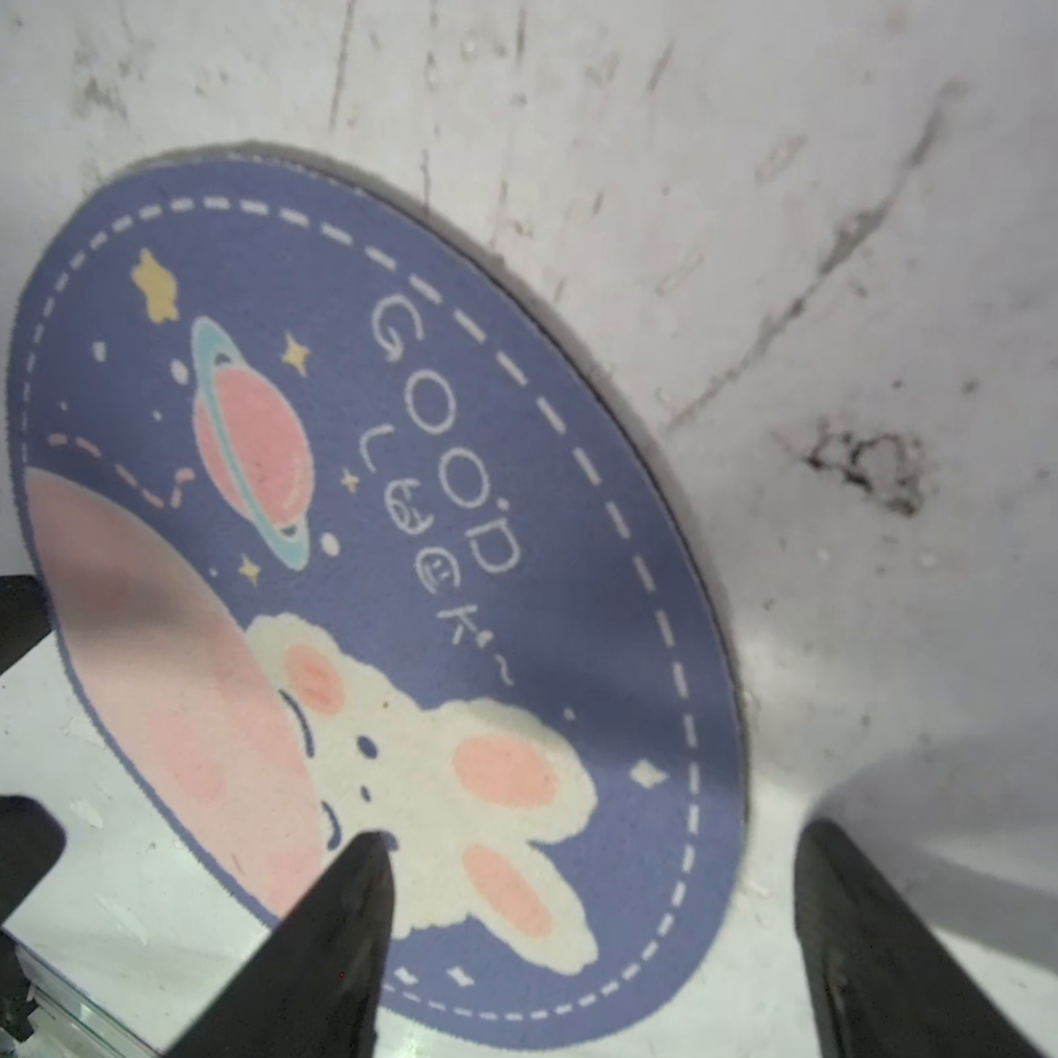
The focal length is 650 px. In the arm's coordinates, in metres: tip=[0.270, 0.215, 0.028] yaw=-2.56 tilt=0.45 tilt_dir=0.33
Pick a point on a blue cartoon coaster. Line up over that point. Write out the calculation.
Blue cartoon coaster: at (386, 623)
Where the gripper would land: (630, 798)
Gap right in the picture ≈ -0.048 m
Gap up in the picture ≈ 0.020 m
Picture right, in the arm's axes = (cos(yaw), sin(yaw)) = (cos(-2.56), sin(-2.56)) = (-0.836, -0.549)
Picture up, in the arm's axes = (-sin(yaw), cos(yaw)) = (0.549, -0.836)
Move = gap right * picture right + gap up * picture up = -0.048 * (-0.836, -0.549) + 0.020 * (0.549, -0.836) = (0.051, 0.010) m
New position = tip + move = (0.270, 0.215) + (0.051, 0.010) = (0.321, 0.225) m
Distance to move = sqrt(0.051^2 + 0.010^2) = 0.052 m
Lined up before moving (within 0.02 m)? 0.052 >= 0.02, so no
